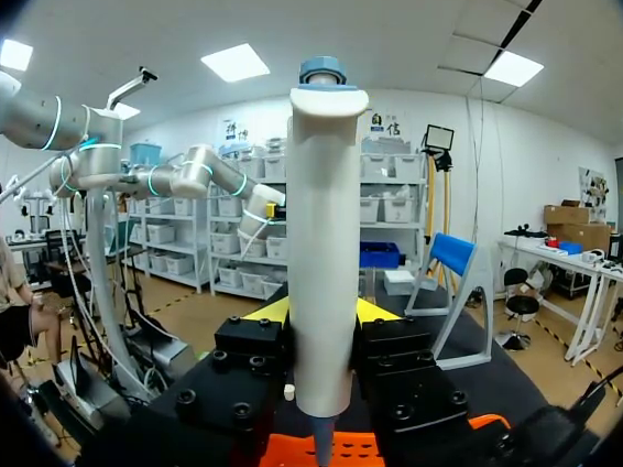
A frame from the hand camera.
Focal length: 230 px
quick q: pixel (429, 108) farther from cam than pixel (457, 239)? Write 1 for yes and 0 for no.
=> 1
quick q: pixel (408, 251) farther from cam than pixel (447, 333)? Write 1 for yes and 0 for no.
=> 1
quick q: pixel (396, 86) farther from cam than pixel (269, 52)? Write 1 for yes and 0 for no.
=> 1
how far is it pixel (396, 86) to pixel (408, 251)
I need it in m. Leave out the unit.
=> 2.05
